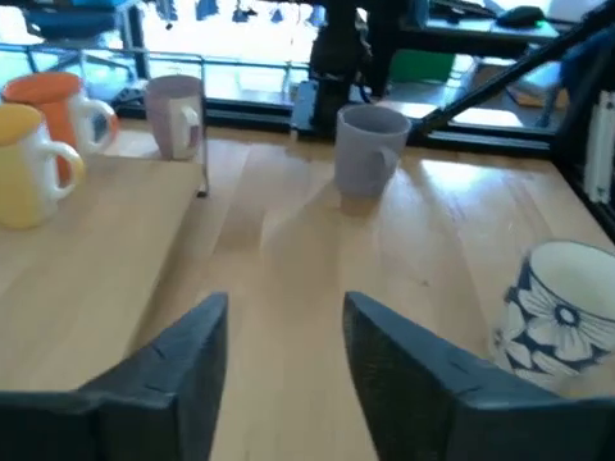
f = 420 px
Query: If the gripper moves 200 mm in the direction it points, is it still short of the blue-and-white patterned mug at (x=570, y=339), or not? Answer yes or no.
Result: no
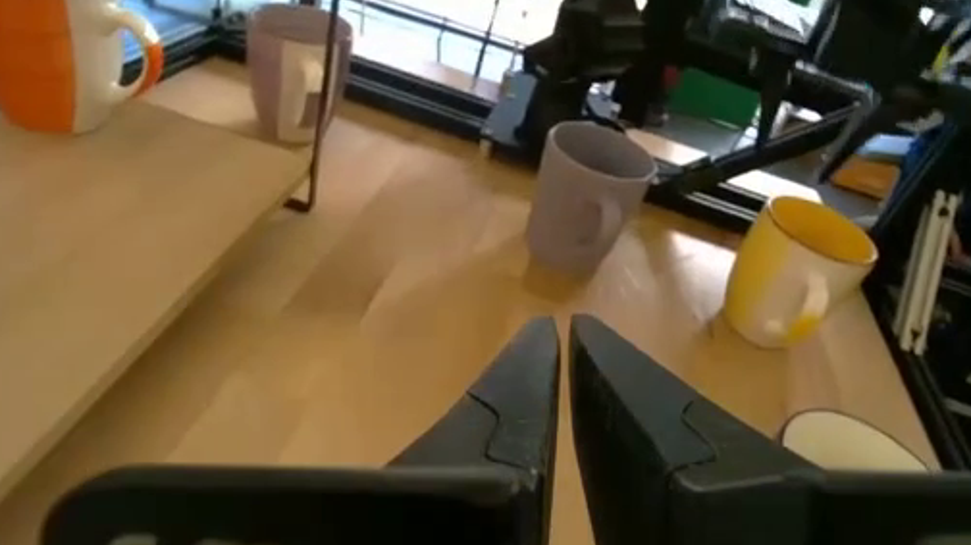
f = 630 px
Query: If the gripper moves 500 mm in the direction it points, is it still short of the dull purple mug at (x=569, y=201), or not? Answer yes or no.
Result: no
